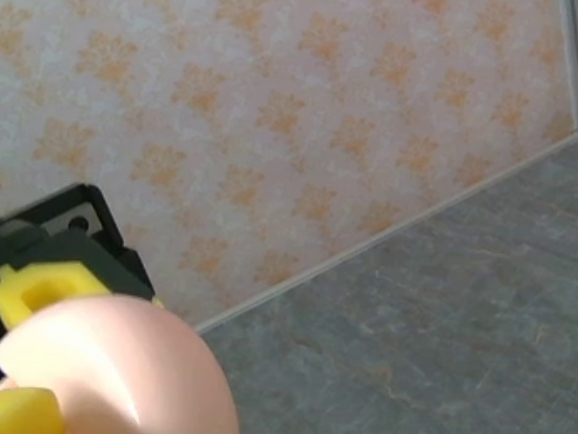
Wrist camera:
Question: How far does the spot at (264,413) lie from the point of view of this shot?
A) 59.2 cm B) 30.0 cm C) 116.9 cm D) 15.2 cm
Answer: A

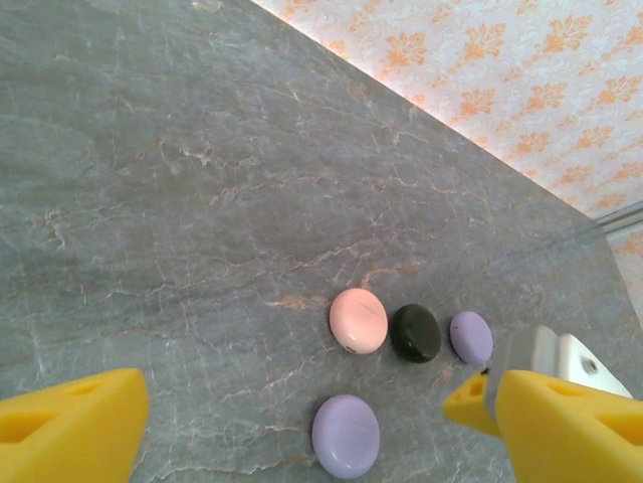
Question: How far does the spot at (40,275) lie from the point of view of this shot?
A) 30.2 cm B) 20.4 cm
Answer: B

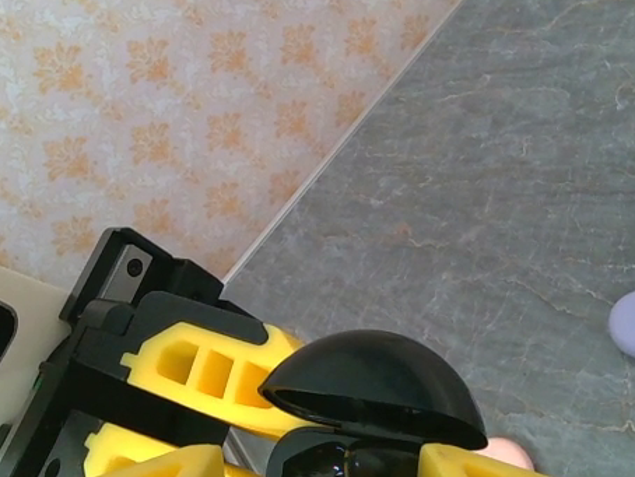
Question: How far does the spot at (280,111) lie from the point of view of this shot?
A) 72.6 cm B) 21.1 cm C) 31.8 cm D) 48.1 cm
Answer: A

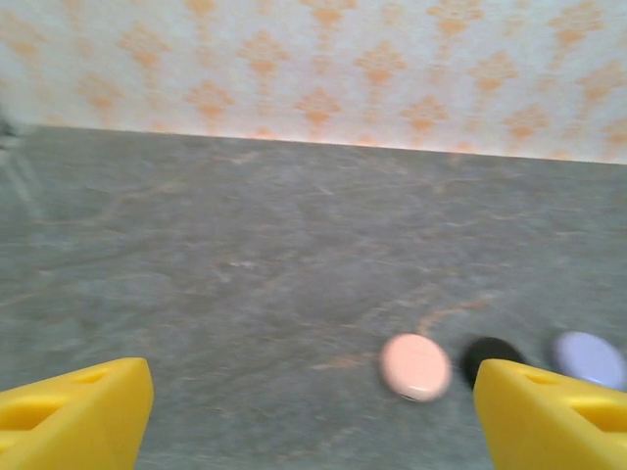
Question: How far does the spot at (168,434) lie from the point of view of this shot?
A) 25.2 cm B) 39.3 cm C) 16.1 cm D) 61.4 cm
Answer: A

